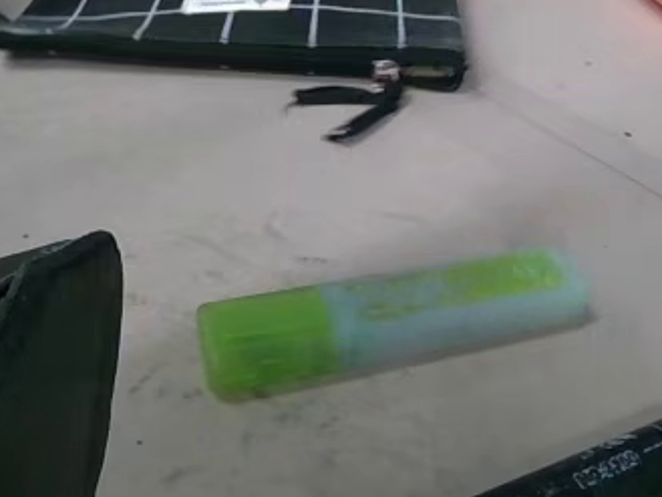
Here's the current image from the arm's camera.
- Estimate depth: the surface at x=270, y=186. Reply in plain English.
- Maybe 11.3in.
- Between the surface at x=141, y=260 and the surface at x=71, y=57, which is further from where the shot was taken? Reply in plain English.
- The surface at x=71, y=57 is the more distant one.
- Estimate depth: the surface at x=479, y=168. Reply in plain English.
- Maybe 11.8in.
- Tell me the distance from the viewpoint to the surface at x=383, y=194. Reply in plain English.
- The depth is 11.2in.
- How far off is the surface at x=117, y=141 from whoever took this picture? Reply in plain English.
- Approximately 12.0in.
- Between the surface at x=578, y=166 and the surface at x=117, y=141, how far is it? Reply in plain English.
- It's about 7.0in.
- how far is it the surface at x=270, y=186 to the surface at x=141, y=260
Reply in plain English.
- approx 2.3in
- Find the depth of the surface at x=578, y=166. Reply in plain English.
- Roughly 11.9in from the viewpoint.
